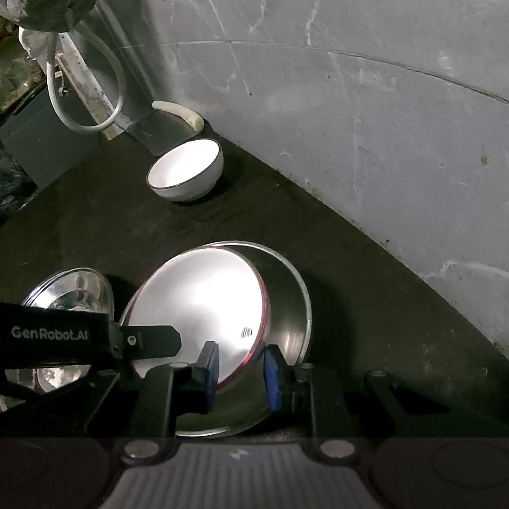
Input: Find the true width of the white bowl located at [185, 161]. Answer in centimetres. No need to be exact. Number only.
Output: 8
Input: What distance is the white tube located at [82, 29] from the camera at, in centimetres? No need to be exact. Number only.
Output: 51
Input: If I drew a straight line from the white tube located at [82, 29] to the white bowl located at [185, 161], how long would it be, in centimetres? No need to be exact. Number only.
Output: 48
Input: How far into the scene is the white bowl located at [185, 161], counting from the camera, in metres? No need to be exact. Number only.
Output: 0.38
